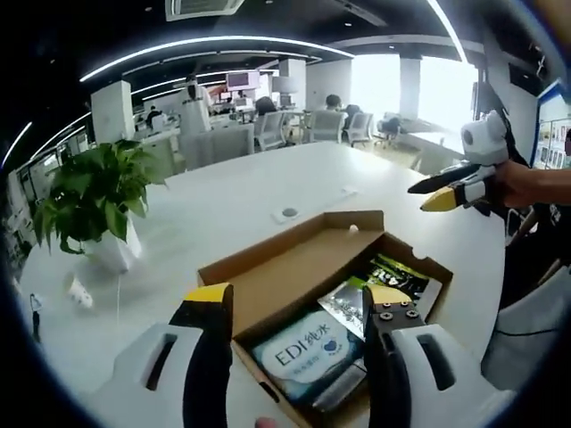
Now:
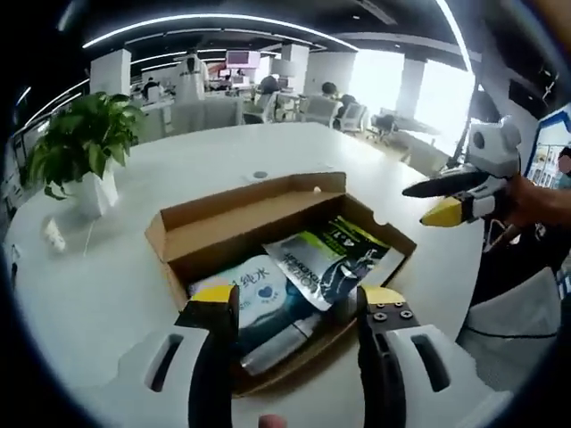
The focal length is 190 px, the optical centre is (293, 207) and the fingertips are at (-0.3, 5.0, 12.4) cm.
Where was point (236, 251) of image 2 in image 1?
[294, 311]
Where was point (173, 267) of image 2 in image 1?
[237, 338]
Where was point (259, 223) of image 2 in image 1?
[313, 281]
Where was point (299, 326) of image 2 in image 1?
[358, 364]
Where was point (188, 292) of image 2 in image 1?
[253, 355]
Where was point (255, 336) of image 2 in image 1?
[324, 383]
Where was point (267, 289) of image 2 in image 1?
[331, 343]
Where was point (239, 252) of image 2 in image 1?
[297, 311]
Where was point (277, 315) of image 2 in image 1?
[343, 362]
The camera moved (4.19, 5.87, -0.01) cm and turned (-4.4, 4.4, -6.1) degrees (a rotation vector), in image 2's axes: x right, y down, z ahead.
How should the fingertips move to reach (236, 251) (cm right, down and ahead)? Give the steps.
Same point in image 1: (294, 311)
Lens distortion: too large to triangulate
Estimated depth ≈ 22.2 cm
Right of the camera ≈ -6.9 cm
Down from the camera ≈ 5.5 cm
Offset = (right, down, depth) − fingertips = (-6.9, 5.5, 22.2) − (-0.3, 5.0, 12.4) = (-6.6, 0.5, 9.8) cm
Would closing now pinch that exact spot? no
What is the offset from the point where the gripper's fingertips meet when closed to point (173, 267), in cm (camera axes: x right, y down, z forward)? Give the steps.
Same point in image 1: (237, 338)
Lens distortion: too large to triangulate
Estimated depth ≈ 17.0 cm
Right of the camera ≈ -13.1 cm
Down from the camera ≈ 6.6 cm
Offset = (right, down, depth) − fingertips = (-13.1, 6.6, 17.0) − (-0.3, 5.0, 12.4) = (-12.8, 1.6, 4.6) cm
Would closing now pinch that exact spot? no
